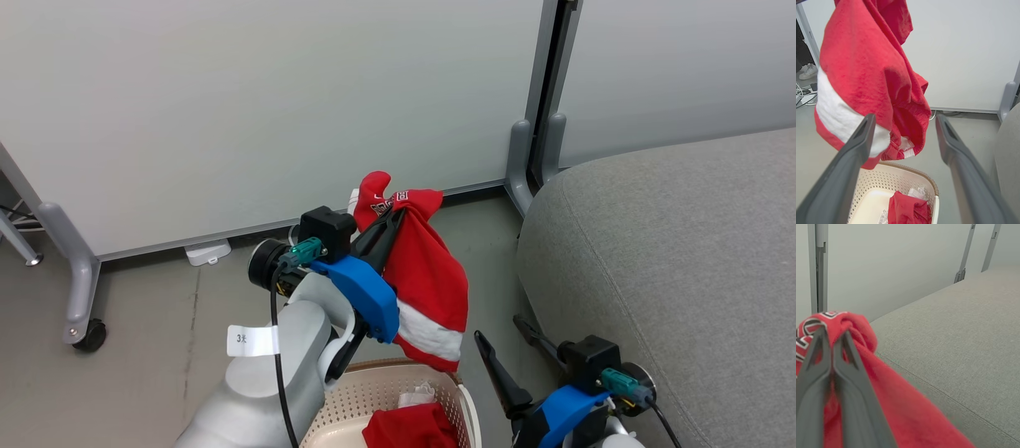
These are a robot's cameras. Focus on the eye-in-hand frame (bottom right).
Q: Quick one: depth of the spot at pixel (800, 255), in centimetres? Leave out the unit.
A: 62.6
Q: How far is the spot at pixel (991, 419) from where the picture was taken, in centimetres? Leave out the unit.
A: 42.4
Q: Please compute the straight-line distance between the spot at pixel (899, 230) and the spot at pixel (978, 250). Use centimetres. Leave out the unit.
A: 70.9
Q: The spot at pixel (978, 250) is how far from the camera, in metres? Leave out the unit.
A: 1.504
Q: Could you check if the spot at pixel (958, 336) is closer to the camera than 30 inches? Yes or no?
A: yes
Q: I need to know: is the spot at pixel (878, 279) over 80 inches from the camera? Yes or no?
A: no
